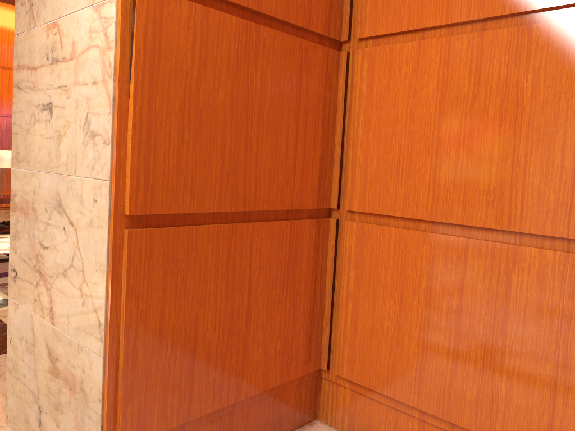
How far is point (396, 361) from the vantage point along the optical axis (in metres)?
2.17

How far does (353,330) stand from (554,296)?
905 millimetres

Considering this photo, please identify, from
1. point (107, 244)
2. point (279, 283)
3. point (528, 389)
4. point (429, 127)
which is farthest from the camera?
point (279, 283)

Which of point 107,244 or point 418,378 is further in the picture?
point 418,378

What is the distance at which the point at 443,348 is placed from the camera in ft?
6.64

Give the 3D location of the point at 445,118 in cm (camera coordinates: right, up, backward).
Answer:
(64, 31, -202)

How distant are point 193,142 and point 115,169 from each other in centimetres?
30

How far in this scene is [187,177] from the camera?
180 centimetres

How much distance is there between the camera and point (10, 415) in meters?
2.29

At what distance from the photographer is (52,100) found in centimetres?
195

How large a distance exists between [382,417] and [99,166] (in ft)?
5.39

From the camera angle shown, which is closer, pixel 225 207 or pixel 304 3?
pixel 225 207

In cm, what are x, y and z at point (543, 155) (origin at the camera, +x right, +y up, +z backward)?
(91, 14, -176)

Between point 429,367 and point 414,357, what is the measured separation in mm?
77

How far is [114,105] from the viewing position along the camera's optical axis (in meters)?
1.62

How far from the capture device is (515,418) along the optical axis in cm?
183

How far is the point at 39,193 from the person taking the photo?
2.05 metres

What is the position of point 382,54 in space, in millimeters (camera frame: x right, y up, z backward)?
(422, 631, -2218)

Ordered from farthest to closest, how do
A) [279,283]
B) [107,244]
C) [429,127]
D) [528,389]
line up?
[279,283]
[429,127]
[528,389]
[107,244]

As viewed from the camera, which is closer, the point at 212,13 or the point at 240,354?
the point at 212,13

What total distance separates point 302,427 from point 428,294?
3.19 feet

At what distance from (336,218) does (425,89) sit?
0.74 m

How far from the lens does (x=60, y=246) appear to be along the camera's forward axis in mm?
1906
